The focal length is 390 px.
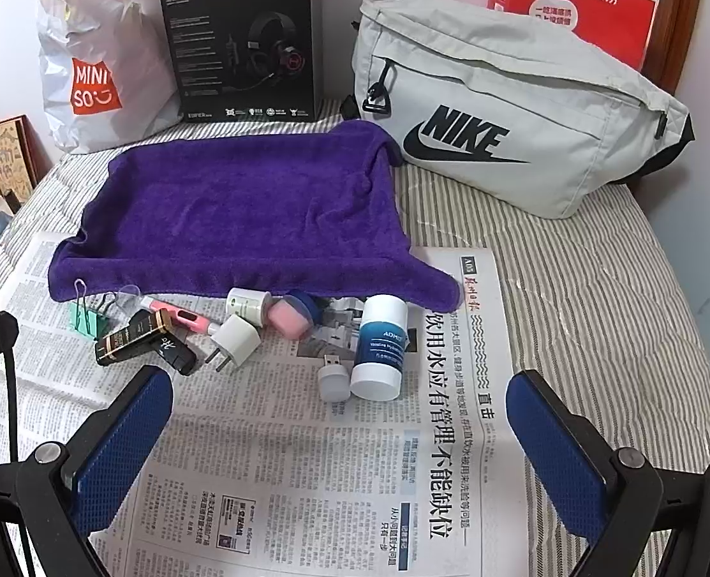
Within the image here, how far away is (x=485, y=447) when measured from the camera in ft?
0.85

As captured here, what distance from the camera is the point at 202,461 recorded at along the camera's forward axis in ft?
0.81

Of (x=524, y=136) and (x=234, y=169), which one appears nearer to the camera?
(x=524, y=136)

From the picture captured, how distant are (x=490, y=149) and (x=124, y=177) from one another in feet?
1.42

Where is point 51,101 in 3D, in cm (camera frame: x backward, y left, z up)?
(-41.8, 46.5, 27.6)

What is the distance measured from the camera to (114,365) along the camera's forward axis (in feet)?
0.95

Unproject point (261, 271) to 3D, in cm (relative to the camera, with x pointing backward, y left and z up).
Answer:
(-32.1, 7.7, 1.4)

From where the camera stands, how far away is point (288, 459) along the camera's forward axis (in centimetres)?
25.2

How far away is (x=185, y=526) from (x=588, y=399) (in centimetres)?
32.3

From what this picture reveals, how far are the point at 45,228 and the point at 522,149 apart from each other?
0.59m

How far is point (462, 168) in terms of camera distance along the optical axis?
0.42m

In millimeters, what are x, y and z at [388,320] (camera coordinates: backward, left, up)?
(-291, -25, -24)

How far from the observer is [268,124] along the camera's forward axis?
53.2 cm

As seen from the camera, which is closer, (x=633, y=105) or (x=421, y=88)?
(x=633, y=105)

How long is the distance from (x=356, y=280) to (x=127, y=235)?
264 mm

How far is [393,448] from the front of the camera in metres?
0.26

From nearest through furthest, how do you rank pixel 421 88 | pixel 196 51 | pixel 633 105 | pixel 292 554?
1. pixel 292 554
2. pixel 633 105
3. pixel 421 88
4. pixel 196 51

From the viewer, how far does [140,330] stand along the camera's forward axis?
292 mm

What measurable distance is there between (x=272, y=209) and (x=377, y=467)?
28.0 centimetres

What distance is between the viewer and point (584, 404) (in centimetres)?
27.8

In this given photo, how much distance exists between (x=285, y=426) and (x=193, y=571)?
0.423 feet

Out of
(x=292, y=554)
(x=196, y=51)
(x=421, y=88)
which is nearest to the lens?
(x=292, y=554)
